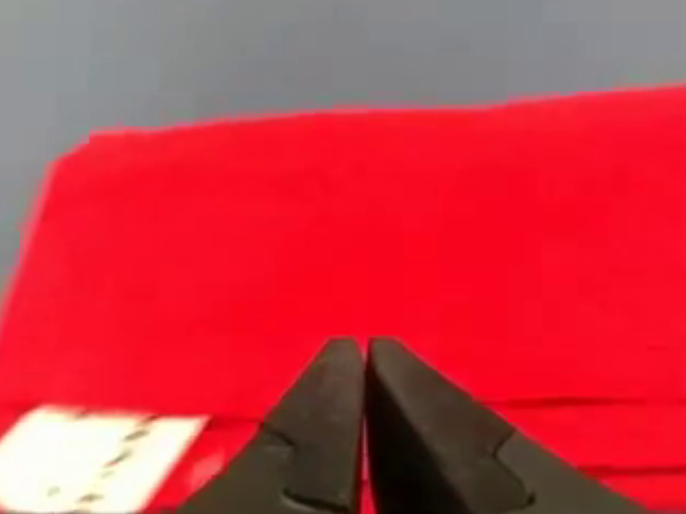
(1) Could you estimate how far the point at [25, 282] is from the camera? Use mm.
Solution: Approximately 194 millimeters
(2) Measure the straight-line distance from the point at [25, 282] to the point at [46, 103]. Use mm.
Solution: Approximately 73 millimeters
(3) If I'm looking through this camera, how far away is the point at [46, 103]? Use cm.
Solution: Approximately 23.4 centimeters
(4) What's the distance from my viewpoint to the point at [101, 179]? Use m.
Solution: Approximately 0.211 meters
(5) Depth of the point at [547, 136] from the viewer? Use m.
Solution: Approximately 0.205 meters
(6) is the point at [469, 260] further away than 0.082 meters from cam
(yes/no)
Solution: Yes
